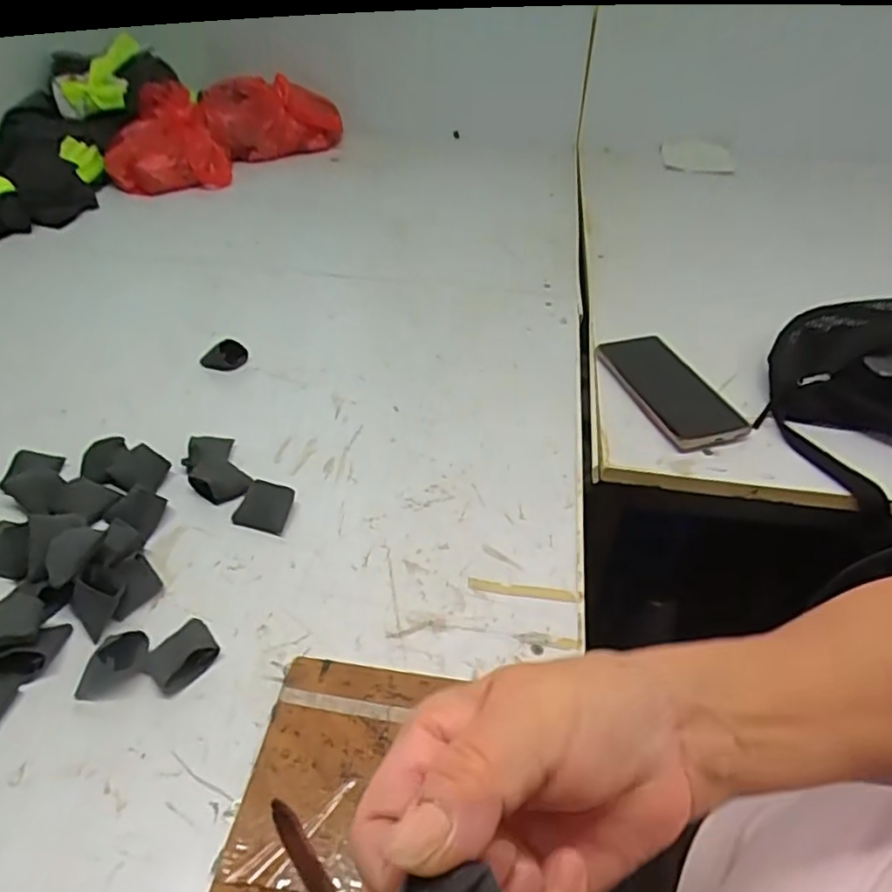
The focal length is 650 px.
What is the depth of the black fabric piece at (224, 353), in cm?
64.2
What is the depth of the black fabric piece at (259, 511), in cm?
49.5
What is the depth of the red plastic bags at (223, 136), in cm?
99.8
